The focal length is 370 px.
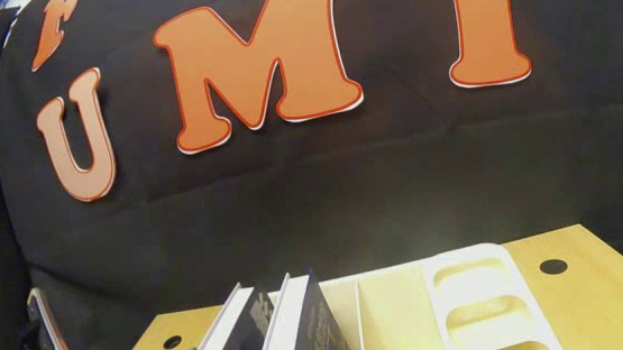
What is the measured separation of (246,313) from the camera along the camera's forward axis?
328 millimetres

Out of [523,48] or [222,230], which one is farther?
[222,230]

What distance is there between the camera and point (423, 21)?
0.534 metres

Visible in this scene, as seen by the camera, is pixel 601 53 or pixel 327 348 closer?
pixel 327 348

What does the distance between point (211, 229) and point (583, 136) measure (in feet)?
2.522

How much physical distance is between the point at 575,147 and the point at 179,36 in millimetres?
789

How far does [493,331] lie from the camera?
0.272 m

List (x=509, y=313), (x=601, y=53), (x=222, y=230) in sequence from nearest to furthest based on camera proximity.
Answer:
(x=509, y=313) → (x=601, y=53) → (x=222, y=230)

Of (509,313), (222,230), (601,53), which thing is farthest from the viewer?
(222,230)

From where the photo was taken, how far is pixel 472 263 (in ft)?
1.139

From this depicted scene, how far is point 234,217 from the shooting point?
70.5 cm

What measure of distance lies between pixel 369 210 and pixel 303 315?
0.386 metres

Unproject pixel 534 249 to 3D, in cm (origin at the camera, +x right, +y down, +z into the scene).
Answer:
(42.6, 16.0, 58.1)

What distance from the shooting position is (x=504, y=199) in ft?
1.981

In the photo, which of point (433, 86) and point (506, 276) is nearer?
point (506, 276)

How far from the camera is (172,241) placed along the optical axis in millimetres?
759

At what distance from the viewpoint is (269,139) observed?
25.10 inches

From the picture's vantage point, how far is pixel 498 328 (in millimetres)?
273

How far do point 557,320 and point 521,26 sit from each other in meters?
0.561

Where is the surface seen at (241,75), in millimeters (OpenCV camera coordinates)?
(-133, -194, 603)

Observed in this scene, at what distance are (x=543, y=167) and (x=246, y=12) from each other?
0.638 meters

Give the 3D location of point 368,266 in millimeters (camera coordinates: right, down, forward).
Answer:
(111, 207, 695)

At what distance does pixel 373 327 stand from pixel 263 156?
15.14 inches
